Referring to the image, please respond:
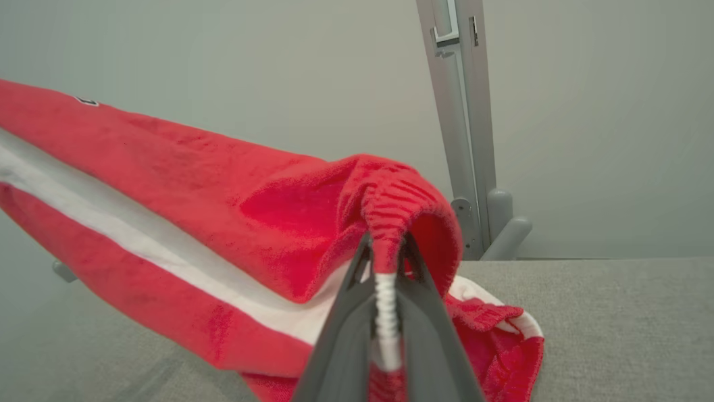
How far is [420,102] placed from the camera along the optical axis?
435 millimetres

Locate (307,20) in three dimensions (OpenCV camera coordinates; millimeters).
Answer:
(-57, -212, 399)

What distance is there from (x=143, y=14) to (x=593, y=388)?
634 mm

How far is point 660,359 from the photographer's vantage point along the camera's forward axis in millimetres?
176

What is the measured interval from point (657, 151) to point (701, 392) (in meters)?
0.32

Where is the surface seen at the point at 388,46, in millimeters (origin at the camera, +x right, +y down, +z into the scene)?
(38, -180, 393)

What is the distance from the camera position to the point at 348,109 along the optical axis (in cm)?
44.9

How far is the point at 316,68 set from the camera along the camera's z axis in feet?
1.41

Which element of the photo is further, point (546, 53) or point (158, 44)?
point (158, 44)

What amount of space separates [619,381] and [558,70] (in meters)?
0.33

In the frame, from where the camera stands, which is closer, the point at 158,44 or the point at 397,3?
the point at 397,3

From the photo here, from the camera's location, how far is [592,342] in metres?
0.20

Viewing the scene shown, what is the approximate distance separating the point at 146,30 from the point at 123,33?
0.05 m

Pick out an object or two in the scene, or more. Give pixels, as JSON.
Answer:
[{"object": "garment", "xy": [213, 193]}]

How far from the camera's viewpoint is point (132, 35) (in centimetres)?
49.5

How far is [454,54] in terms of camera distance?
391 millimetres

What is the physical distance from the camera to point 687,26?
0.30m

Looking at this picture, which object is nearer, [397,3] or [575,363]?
[575,363]
